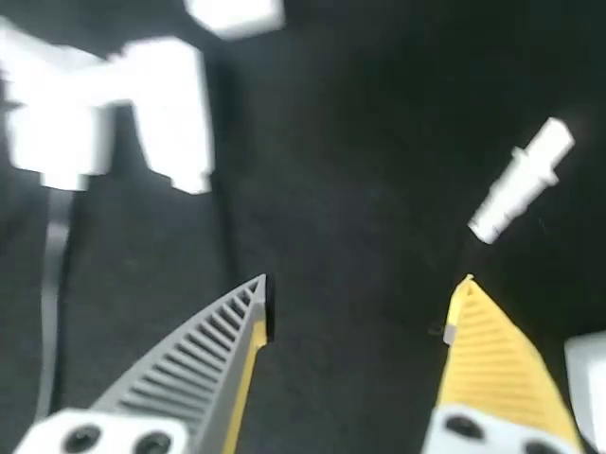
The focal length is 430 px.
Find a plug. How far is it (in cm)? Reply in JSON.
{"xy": [521, 181], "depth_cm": 17.4}
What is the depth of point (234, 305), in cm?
11.4
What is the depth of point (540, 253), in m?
0.187
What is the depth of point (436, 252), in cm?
18.8
